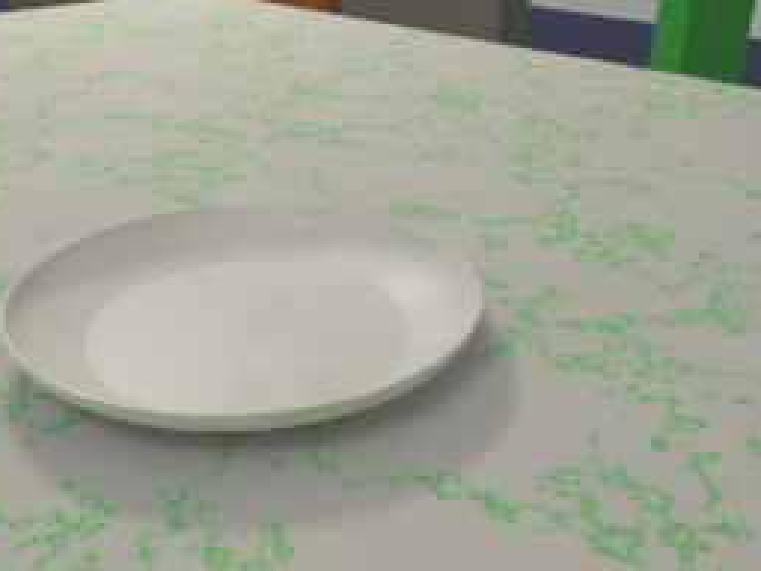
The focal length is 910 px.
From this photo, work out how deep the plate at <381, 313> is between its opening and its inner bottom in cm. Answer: Approximately 2.0cm
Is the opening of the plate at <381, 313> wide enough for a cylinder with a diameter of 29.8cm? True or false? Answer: False
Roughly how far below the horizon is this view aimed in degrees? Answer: Approximately 26 deg
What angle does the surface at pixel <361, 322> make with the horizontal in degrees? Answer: Approximately 0 deg
